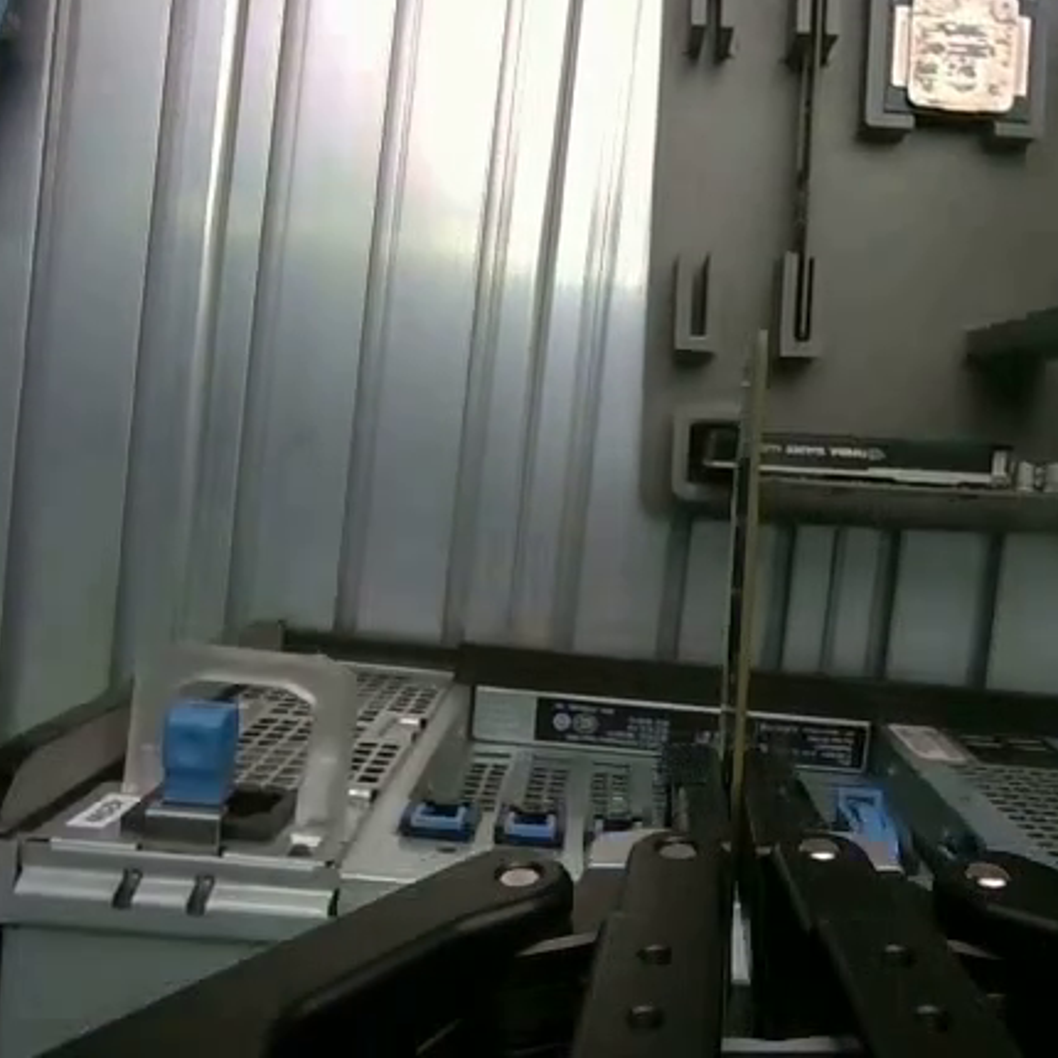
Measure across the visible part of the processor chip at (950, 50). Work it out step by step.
Physical span ≈ 4.3 cm
Endpoints: (906, 50), (1024, 50)
Span in the image = 1024 − 906 = 118 px
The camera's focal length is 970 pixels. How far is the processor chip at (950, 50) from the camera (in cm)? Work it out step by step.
Distance from the camera = focal length × physical span ÷ span in the image = 970 × 4.3 ÷ 118 = 35.3 cm
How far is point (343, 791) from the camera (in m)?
0.22
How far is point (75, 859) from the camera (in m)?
0.19
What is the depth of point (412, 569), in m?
0.35
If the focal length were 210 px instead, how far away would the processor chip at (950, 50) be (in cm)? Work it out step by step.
Distance from the camera = focal length × physical span ÷ span in the image = 210 × 4.3 ÷ 118 = 7.7 cm
